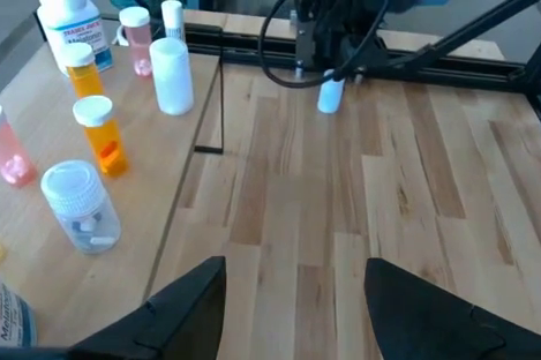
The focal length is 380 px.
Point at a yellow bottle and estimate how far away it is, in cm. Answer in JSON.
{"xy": [94, 107], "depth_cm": 27.0}
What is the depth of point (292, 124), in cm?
58.8
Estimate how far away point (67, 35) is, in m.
0.35
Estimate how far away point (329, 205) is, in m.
0.49
